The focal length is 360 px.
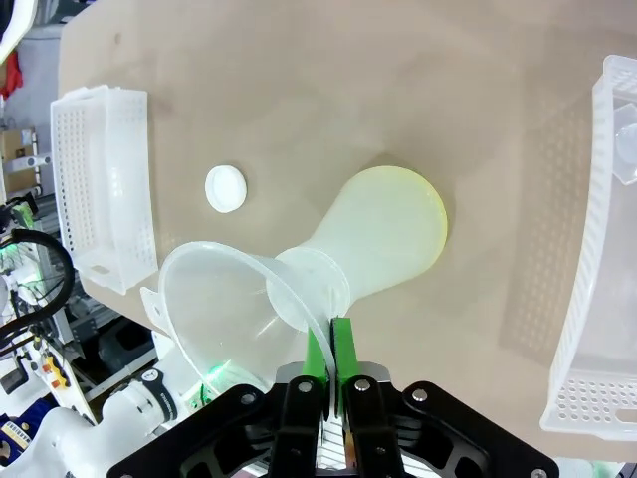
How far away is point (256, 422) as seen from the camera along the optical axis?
0.318ft

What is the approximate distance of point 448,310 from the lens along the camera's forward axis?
1.077 ft

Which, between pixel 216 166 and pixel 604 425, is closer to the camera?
pixel 604 425

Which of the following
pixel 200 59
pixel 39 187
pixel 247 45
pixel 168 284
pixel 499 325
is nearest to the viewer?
pixel 168 284

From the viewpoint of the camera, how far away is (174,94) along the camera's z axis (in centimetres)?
40.9

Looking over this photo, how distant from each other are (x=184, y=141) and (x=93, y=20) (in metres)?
0.353

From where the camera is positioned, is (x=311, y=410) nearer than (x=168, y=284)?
Yes

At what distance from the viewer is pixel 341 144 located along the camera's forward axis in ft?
1.088

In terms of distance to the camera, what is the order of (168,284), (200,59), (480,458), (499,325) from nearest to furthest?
(480,458) < (168,284) < (499,325) < (200,59)

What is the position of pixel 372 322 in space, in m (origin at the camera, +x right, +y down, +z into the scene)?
(0.055, 0.082, 0.370)

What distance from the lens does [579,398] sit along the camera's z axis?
24.7 centimetres

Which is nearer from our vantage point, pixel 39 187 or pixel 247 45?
pixel 247 45

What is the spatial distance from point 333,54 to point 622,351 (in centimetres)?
40.2

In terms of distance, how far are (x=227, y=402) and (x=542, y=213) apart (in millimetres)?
282

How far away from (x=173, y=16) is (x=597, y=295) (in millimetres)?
572

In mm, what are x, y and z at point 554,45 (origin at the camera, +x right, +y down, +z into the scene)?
(192, -163, 218)

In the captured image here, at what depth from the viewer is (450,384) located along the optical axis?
348mm

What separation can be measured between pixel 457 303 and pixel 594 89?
0.230 metres

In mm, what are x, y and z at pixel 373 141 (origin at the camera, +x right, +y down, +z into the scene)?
(49, -93, 316)

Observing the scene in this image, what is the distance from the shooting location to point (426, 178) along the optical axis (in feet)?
0.999

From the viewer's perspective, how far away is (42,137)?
2.454 meters

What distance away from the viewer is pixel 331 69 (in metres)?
0.313

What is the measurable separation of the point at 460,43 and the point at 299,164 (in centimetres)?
19.5
